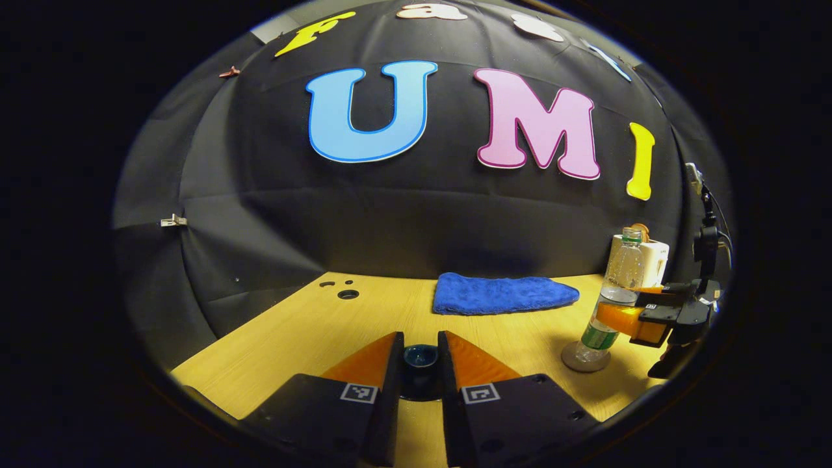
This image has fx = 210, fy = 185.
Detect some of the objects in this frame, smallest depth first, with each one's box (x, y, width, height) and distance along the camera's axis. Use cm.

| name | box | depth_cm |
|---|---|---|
| pink letter M | [474, 69, 126, 111] | 34.5 |
| blue letter U | [306, 60, 131, 103] | 40.1 |
| blue cloth | [433, 272, 147, 43] | 46.0 |

